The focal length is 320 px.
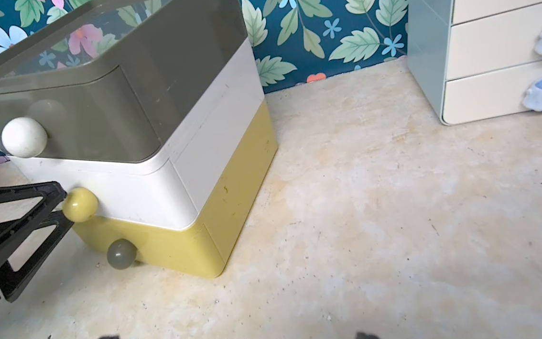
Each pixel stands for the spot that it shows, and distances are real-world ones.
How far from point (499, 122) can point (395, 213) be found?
6.42 inches

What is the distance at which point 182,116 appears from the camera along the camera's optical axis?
244mm

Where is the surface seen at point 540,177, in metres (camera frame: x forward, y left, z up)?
(0.320, -0.235, -0.007)

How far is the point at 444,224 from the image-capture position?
30.6 centimetres

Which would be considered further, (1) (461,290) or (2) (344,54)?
(2) (344,54)

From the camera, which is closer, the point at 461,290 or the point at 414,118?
the point at 461,290

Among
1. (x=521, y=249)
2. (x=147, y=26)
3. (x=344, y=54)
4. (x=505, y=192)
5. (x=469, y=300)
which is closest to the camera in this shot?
(x=147, y=26)

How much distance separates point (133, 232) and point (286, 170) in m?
0.192

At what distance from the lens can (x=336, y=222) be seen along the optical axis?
330 mm

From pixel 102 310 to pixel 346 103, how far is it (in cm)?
39.2

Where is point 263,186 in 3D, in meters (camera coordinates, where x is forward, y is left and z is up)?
(0.389, 0.011, -0.019)

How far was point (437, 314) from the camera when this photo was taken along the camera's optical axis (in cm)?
25.3

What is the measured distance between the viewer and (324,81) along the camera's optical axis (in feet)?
1.750

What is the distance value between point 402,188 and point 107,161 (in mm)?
278

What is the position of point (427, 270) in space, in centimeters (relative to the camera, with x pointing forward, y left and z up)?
(27.8, -12.2, -7.6)

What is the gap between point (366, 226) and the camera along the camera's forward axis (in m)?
0.319

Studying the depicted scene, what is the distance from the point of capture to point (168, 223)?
259 millimetres

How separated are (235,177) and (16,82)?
19.8 centimetres

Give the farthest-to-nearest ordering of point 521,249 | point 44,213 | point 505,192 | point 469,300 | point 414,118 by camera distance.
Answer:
point 414,118, point 505,192, point 521,249, point 469,300, point 44,213

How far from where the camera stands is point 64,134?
219mm

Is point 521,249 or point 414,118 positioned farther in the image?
point 414,118

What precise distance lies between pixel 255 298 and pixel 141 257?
13.0cm

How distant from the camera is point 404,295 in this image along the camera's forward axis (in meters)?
0.267
